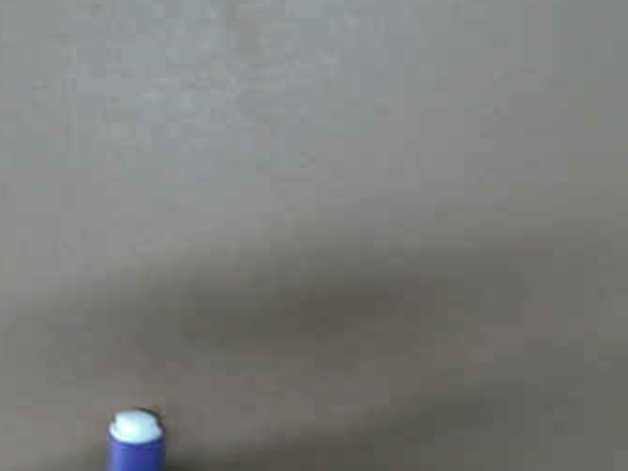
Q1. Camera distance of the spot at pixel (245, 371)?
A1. 215 millimetres

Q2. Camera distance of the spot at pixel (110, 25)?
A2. 205 millimetres

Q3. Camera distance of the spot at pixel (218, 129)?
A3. 209 millimetres

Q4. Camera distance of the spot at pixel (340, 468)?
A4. 219 millimetres

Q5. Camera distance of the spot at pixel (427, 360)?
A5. 218 millimetres

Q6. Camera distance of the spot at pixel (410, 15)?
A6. 210 millimetres

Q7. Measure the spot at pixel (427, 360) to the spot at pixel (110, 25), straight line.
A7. 135 millimetres

